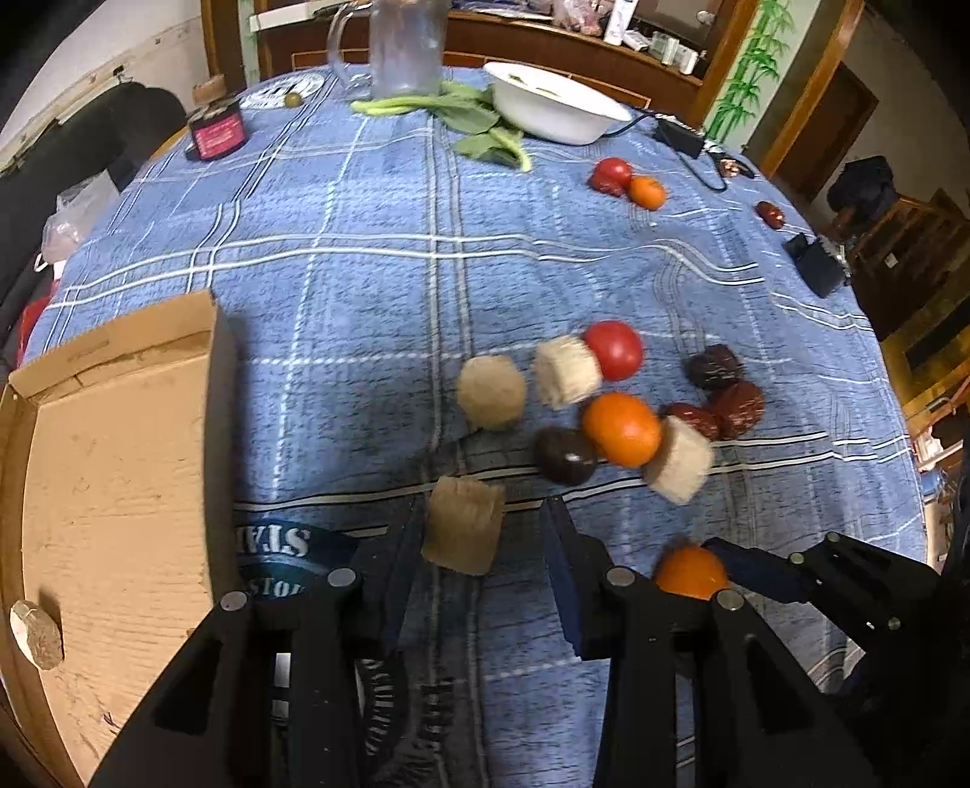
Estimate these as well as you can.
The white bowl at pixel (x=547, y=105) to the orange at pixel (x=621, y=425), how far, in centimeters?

approx. 28.3 cm

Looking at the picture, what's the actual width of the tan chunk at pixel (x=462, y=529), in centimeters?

approx. 2.4 cm

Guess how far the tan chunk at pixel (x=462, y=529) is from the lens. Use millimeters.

approx. 109 mm

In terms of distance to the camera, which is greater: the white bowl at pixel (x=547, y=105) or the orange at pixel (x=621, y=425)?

the white bowl

